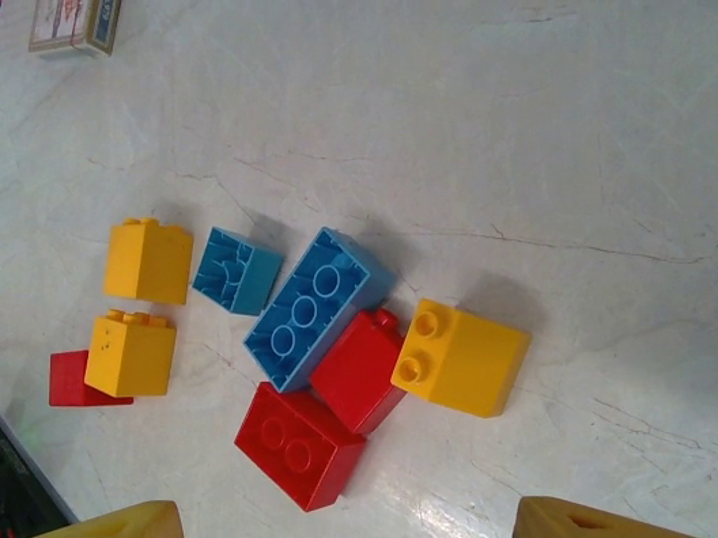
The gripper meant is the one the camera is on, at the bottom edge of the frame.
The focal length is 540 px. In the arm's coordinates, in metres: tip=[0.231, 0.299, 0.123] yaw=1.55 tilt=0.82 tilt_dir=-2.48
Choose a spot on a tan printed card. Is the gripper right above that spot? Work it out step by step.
Tan printed card: at (74, 25)
Where the gripper would land: (526, 467)
Gap right in the picture ≈ -0.275 m
Gap up in the picture ≈ 0.279 m
Picture right, in the arm's axes = (cos(yaw), sin(yaw)) = (cos(1.55), sin(1.55)) = (0.021, 1.000)
Picture up, in the arm's axes = (-sin(yaw), cos(yaw)) = (-1.000, 0.021)
Move = gap right × picture right + gap up × picture up = -0.275 × (0.021, 1.000) + 0.279 × (-1.000, 0.021) = (-0.285, -0.269) m
Goal = tip + move = (0.231, 0.299) + (-0.285, -0.269) = (-0.054, 0.030) m
Length of the move = √((-0.285)² + (-0.269)²) = 0.392 m
Lined up (within 0.02 m)? 0.392 ≥ 0.02, so no
